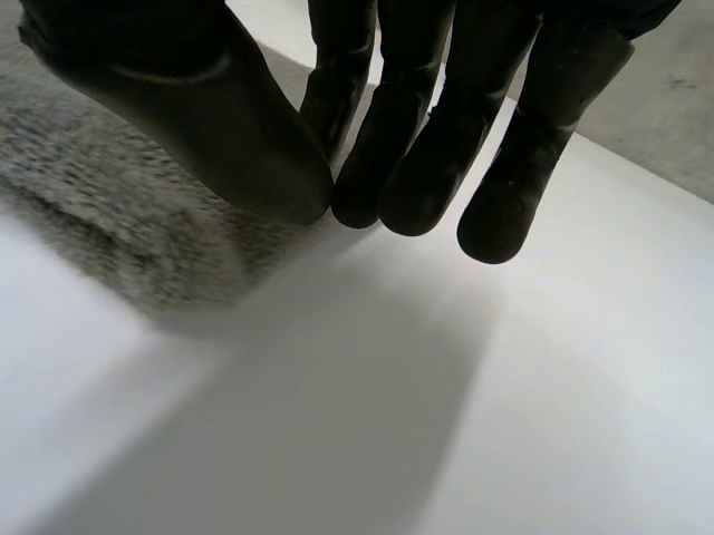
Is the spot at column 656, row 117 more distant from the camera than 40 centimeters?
Yes.
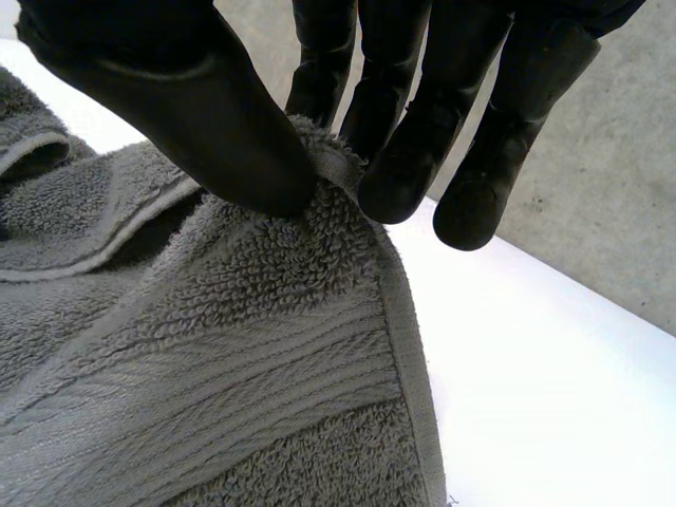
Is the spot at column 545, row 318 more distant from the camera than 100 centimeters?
No.
